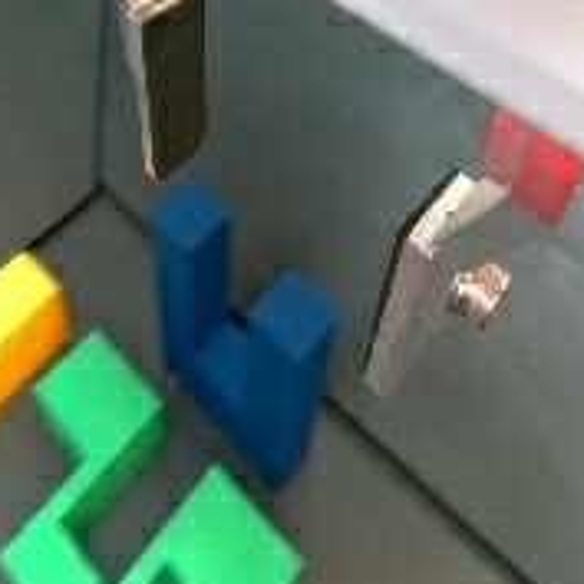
I'd like to know how much farther point (51, 90) is than point (179, 245) from where the camera is. Answer in metres. Number only. -> 0.126
How far from the camera would you say point (150, 354) is in metres? Number only. -> 0.336
Out of point (150, 506) and point (334, 136), which is closer in? -> point (150, 506)
For this image, determine the depth of point (34, 87). Answer in metres. Number only. -> 0.369
Estimate, in the real 3D scene, the distance from point (150, 506) to point (21, 226). Answer in metres. Number only. -> 0.189
